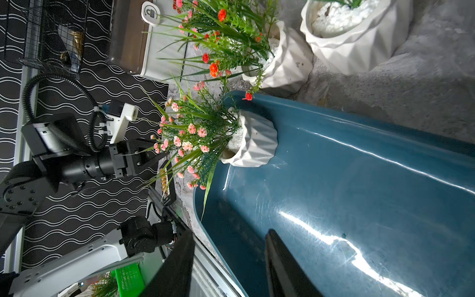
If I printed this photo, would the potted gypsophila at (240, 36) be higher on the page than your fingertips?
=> yes
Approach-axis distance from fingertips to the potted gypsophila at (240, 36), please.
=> 15.3 cm
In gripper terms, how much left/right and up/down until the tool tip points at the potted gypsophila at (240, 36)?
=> 0.8 cm right, 10.7 cm up
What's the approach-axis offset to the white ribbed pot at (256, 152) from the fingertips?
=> 16.7 cm
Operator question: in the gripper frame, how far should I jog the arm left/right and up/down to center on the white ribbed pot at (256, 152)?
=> 3.8 cm right, 3.7 cm down
